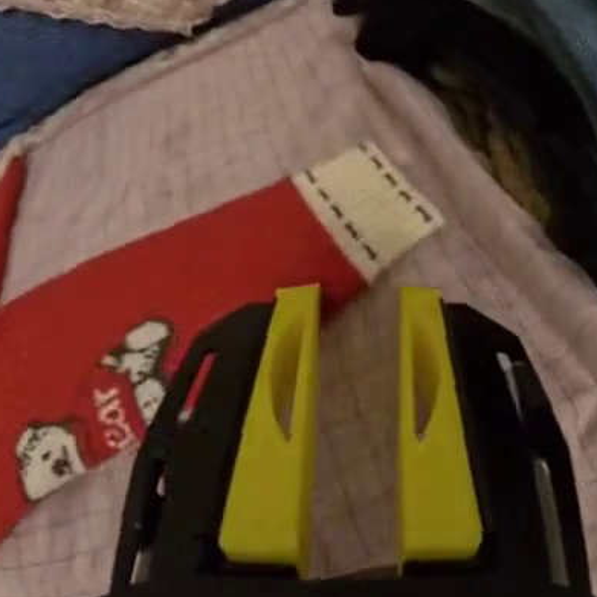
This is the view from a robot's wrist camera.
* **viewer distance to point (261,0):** 51.0 centimetres
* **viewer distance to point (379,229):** 25.2 centimetres
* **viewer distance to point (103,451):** 23.7 centimetres
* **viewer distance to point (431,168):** 25.7 centimetres
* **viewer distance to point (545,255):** 19.2 centimetres
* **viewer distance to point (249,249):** 27.9 centimetres
